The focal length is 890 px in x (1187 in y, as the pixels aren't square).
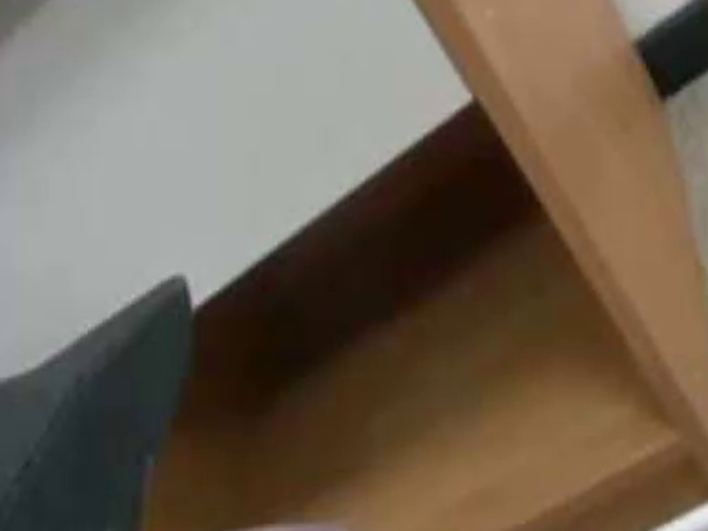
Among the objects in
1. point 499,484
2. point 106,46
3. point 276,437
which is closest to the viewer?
point 106,46

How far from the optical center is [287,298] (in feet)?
2.779

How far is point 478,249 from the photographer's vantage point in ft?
2.291

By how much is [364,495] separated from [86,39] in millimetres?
338

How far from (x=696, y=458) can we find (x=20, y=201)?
0.393m

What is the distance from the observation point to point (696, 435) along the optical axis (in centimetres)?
51.9

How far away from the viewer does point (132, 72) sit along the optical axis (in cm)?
41.3

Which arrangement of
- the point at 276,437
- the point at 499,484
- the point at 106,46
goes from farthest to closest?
the point at 276,437, the point at 499,484, the point at 106,46

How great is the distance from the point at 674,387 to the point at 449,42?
0.225 metres

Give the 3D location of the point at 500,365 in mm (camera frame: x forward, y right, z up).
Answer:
(618, 104, -53)

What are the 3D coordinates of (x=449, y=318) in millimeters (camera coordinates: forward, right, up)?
(681, 75, -30)

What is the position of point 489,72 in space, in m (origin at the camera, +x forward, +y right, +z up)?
(0.413, 0.065, 0.069)

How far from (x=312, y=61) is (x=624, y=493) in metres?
0.293

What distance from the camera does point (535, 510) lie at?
0.547 metres

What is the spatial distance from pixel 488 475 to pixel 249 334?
33.9 centimetres

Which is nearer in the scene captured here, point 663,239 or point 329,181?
point 329,181

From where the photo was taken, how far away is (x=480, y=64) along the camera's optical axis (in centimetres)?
40.9

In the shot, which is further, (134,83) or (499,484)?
(499,484)

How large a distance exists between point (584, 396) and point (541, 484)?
5.0 cm

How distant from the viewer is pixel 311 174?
1.455 feet

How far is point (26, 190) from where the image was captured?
0.451 m

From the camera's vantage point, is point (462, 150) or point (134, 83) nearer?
point (134, 83)

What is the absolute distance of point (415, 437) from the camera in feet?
2.100
